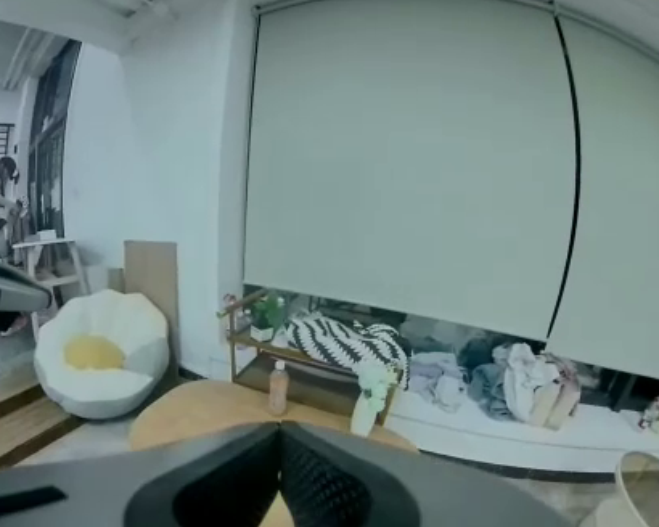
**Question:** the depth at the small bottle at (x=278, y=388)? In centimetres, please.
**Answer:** It's 73.5 cm away.

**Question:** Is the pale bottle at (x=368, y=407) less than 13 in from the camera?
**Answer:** No.

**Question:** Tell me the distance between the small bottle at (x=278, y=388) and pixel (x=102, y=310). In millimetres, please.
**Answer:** Somewhere around 1470 mm.

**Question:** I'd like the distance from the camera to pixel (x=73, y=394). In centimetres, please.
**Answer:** The depth is 70.2 cm.

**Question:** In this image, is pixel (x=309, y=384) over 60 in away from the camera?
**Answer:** No.

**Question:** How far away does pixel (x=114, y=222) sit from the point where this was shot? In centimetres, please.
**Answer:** Somewhere near 149.4 cm.

